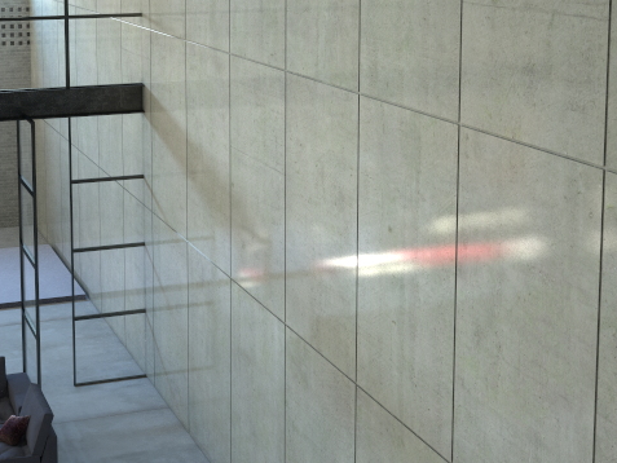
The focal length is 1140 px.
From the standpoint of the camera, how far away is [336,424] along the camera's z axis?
31.5ft

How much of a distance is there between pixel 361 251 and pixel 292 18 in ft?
6.99

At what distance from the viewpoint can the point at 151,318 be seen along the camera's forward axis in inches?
573

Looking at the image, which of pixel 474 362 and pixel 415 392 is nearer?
pixel 474 362

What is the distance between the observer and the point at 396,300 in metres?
8.42

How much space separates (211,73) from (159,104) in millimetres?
1969

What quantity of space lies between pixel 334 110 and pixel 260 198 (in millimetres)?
1894

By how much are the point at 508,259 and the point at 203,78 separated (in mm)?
5596

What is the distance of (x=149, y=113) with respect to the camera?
1386 cm

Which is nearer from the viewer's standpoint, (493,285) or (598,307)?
(598,307)

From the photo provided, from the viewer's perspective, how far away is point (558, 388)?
6753 mm

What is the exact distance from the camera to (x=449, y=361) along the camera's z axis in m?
7.83

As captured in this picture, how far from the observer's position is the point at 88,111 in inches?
544

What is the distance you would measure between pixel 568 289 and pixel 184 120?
6.83 metres

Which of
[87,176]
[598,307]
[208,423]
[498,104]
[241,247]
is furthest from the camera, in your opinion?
[87,176]

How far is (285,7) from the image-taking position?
9.68 metres

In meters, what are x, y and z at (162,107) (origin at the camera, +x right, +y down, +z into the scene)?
(-1.72, -1.45, 13.33)

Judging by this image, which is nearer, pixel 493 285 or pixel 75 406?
pixel 493 285

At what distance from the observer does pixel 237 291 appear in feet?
37.8

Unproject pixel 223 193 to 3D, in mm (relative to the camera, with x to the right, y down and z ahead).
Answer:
(-867, -384, 11617)

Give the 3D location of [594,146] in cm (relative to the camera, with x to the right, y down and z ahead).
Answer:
(149, -46, 617)

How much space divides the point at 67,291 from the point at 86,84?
5.12m

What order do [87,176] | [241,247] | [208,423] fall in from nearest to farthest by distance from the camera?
[241,247]
[208,423]
[87,176]
